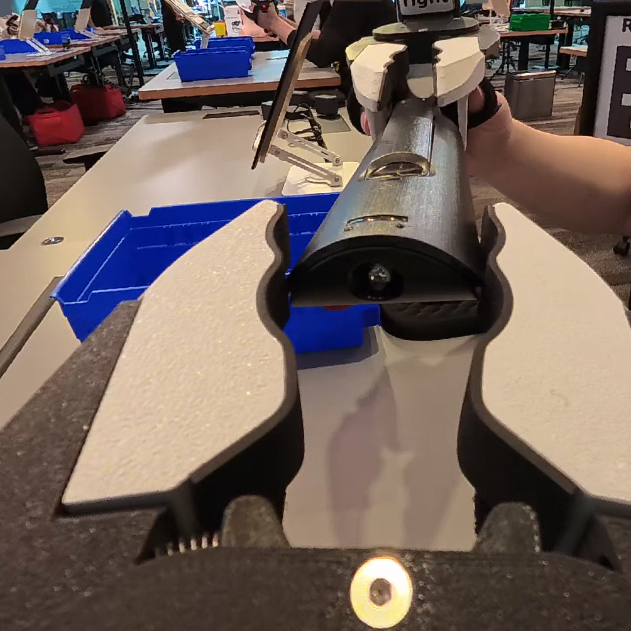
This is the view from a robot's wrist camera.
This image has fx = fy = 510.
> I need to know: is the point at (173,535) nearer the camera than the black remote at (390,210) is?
yes
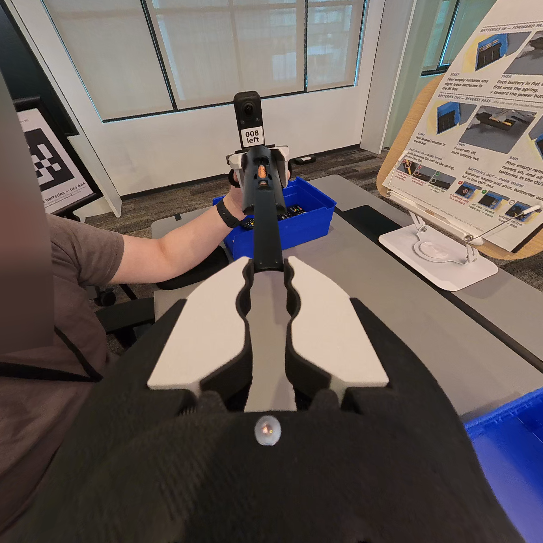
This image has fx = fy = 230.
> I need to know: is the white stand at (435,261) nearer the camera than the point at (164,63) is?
yes
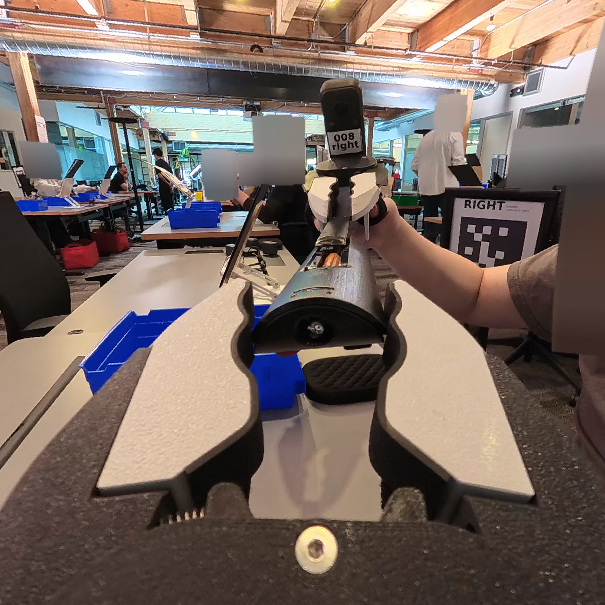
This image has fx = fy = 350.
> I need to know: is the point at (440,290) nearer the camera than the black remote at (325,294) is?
no
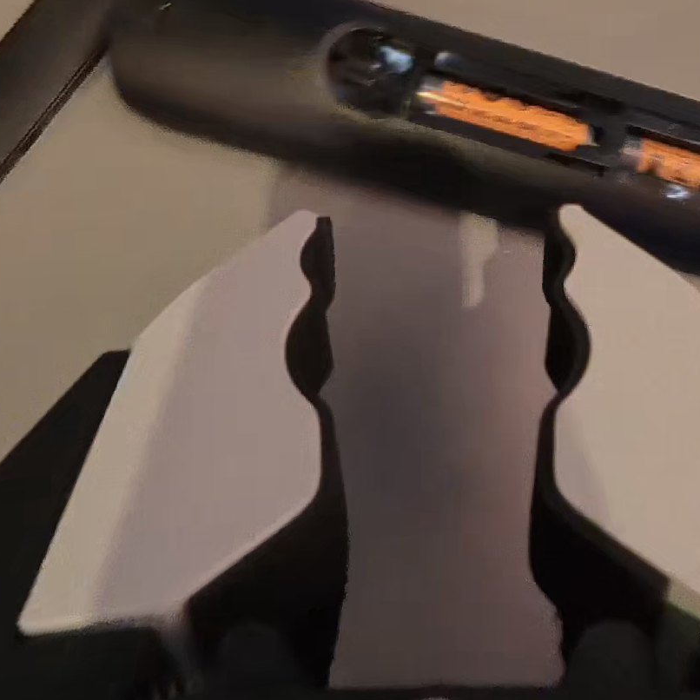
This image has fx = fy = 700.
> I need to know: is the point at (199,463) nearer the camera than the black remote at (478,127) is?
yes
